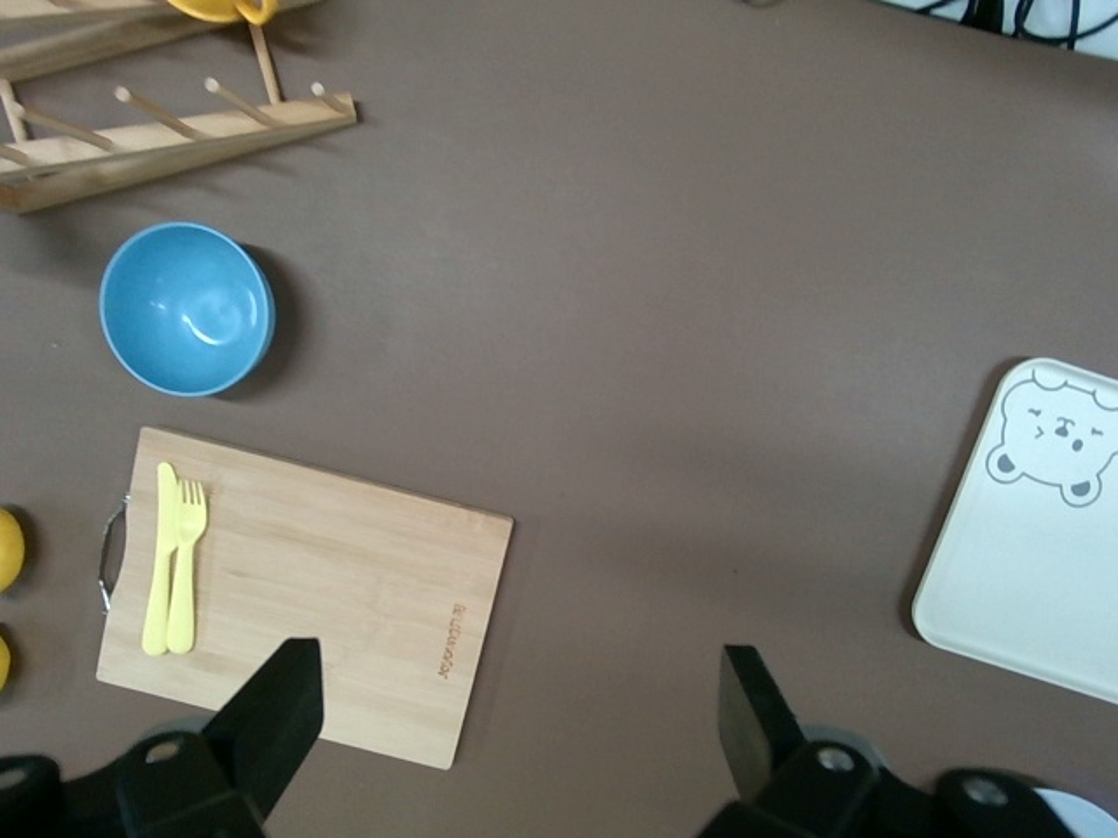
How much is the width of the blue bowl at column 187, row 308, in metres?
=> ~0.131 metres.
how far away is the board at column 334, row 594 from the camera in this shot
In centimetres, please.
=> ~58.4 centimetres.
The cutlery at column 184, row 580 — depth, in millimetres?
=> ~579 millimetres.
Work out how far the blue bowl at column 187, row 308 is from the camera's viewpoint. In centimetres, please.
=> ~55.7 centimetres.
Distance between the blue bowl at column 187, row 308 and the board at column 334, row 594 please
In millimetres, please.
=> ~270 millimetres.
